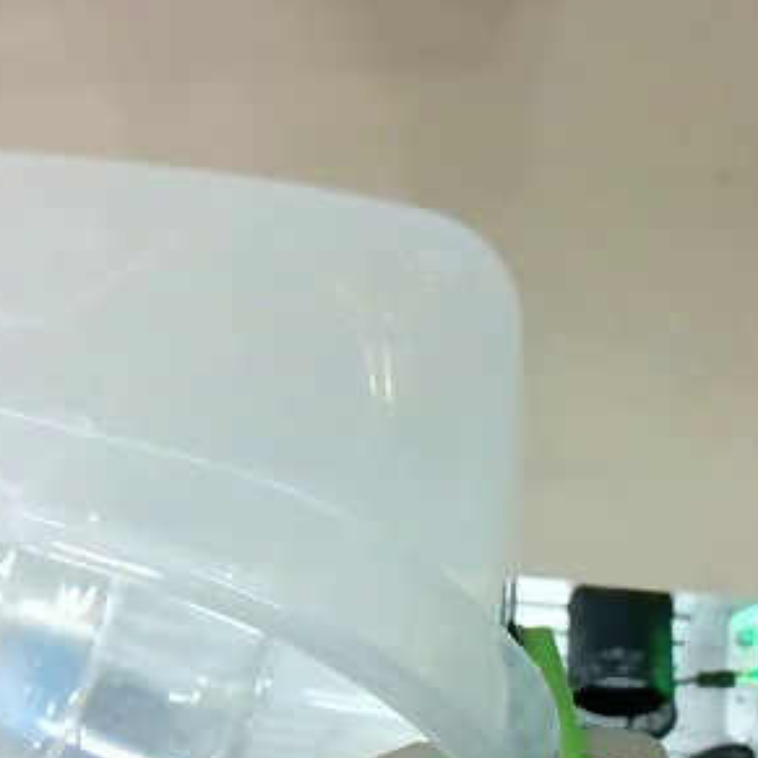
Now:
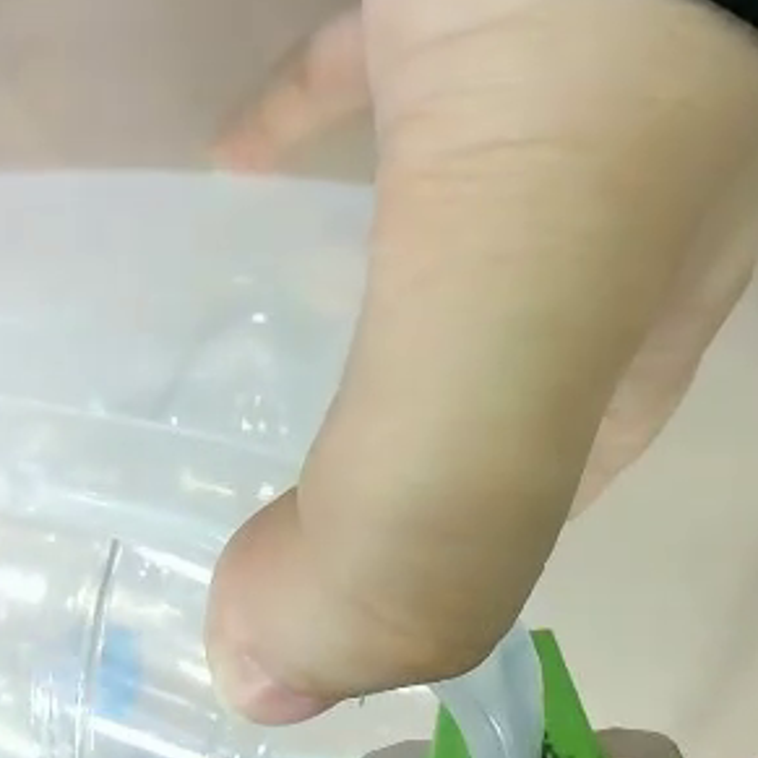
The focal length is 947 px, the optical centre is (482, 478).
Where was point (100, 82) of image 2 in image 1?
out of view
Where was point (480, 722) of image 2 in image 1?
moved
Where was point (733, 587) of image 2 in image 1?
out of view
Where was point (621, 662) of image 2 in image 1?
[624, 361]
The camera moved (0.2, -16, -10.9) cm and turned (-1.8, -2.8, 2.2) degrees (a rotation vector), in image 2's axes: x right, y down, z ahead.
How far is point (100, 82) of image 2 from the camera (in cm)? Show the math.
Same point in image 1: out of view, so can't triangulate
Depth by eye: about 30.3 cm
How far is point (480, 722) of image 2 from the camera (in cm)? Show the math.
Same point in image 1: it moved, so can't triangulate
Depth by eye: about 11.7 cm
